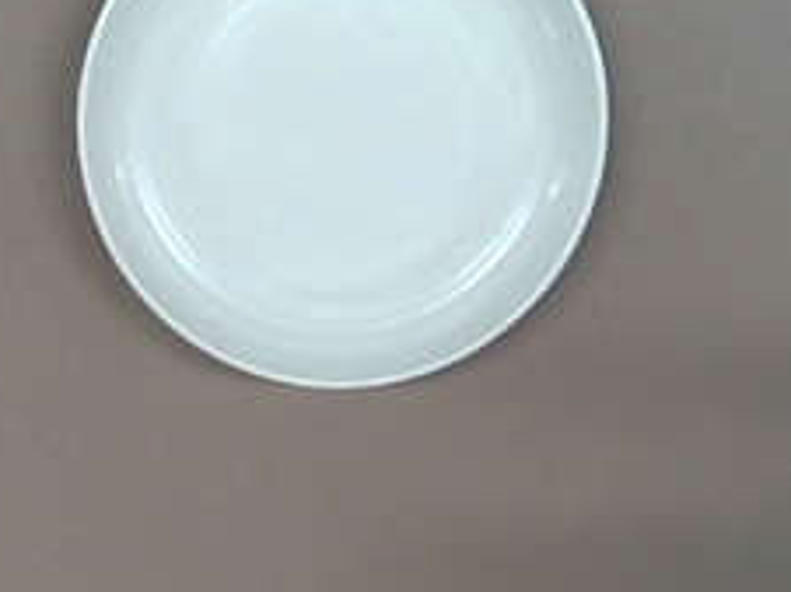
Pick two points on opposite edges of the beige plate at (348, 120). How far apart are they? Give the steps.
Actual size: about 19.9 cm
Edge pixels: (78, 122), (610, 122)
Apparent size = 610 - 78 = 532 px
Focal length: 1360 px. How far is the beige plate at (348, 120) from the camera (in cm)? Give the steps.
Distance = focal length * actual size / apparent size = 1360 * 19.9 / 532 = 50.9 cm
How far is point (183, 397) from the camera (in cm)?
55.9
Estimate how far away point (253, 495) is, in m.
0.569
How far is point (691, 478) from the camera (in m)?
0.564
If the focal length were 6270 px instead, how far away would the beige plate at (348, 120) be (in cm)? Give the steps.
Distance = focal length * actual size / apparent size = 6270 * 19.9 / 532 = 234.5 cm
